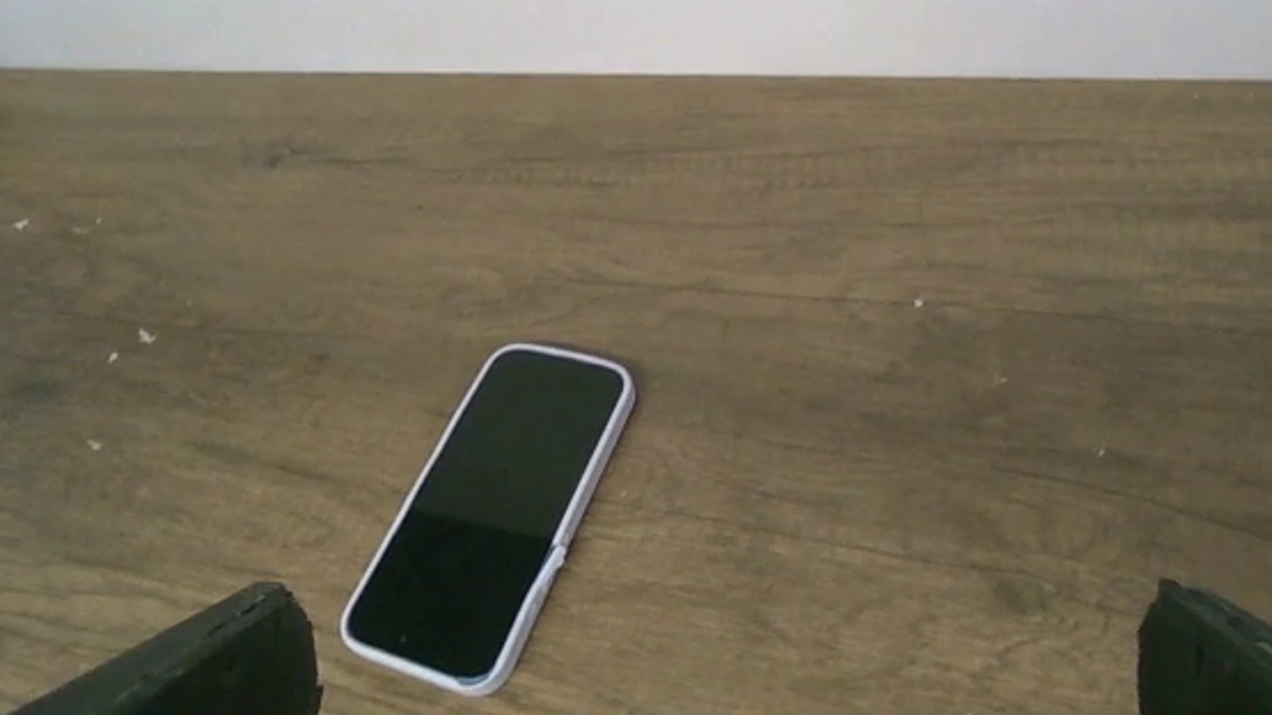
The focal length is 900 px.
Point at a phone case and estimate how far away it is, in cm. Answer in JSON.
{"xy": [475, 686], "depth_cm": 33.3}
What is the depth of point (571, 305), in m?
0.46
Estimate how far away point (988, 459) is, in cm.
36.2
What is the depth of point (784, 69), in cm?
54.2
